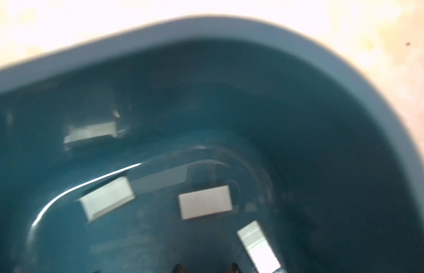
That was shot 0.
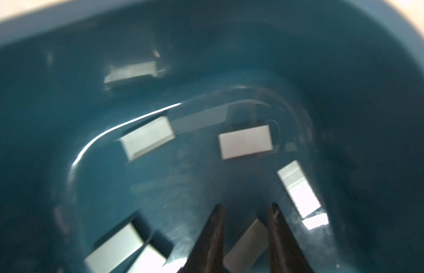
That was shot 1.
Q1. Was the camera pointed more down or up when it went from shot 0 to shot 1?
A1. down

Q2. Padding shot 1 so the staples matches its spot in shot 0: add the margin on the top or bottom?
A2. top

